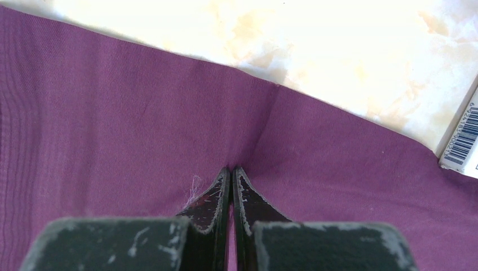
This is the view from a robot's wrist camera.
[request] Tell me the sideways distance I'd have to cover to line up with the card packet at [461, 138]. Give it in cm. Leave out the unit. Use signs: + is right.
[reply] +13.6
